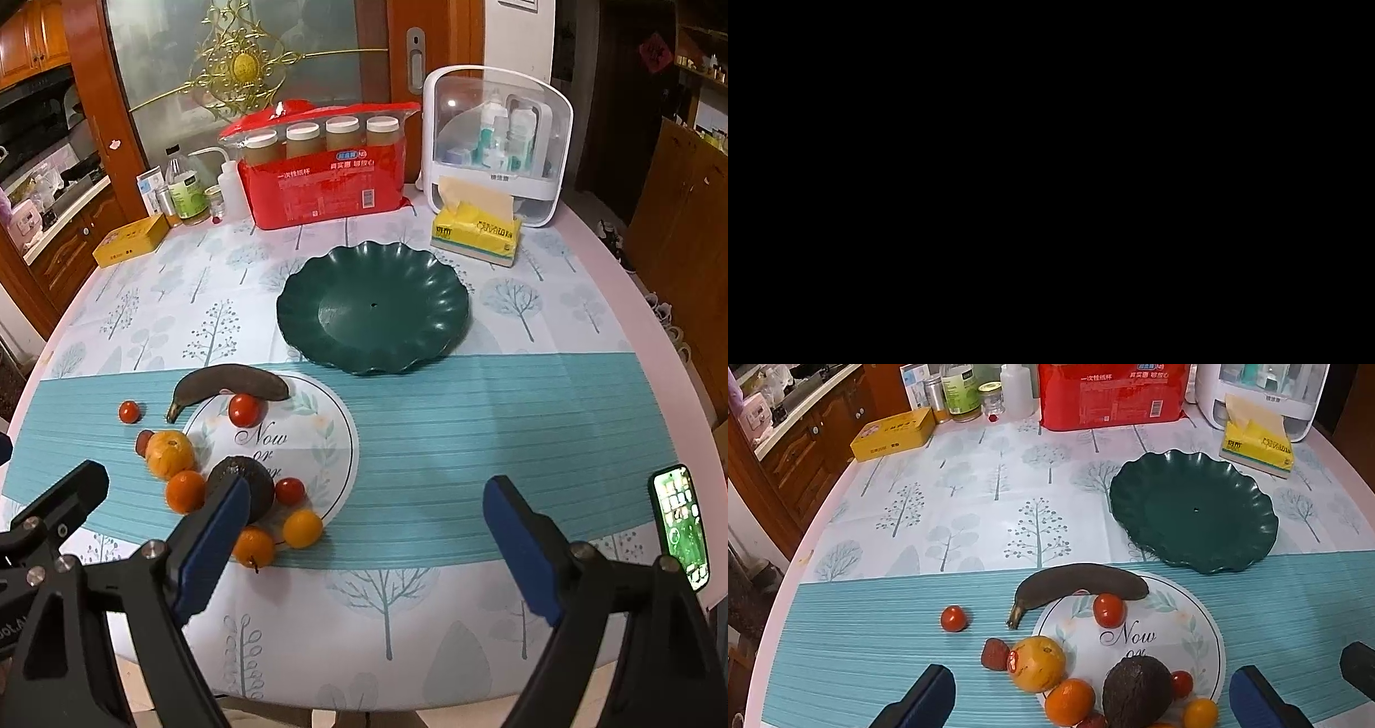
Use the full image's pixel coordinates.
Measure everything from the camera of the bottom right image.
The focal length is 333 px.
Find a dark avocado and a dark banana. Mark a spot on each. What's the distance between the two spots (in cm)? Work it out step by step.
Dark avocado: pixel (1136, 693), depth ≈ 25.8 cm
Dark banana: pixel (1079, 582), depth ≈ 35.2 cm
Gap across the image ≈ 10.1 cm
Depth gap = 35.2 - 25.8 = 9.4 cm
Straight-line distance = √(gap across the image² + depth gap²) = √(10.1² + 9.4²) = 13.8 cm
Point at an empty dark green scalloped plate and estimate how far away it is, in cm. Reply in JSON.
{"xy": [1193, 510], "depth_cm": 44.8}
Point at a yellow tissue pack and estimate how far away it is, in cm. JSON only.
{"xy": [1255, 444], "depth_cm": 49.2}
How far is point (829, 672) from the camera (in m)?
0.303
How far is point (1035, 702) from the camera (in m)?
0.300
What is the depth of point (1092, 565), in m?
0.358
